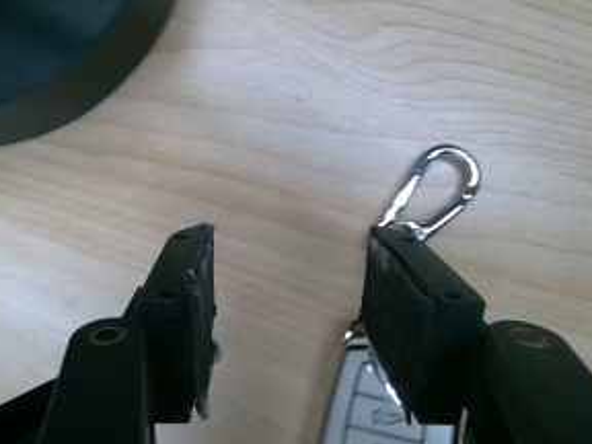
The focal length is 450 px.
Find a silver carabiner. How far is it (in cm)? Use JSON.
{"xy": [467, 190], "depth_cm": 14.9}
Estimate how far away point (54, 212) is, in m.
0.150
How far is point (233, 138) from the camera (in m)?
0.150
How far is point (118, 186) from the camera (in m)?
0.150
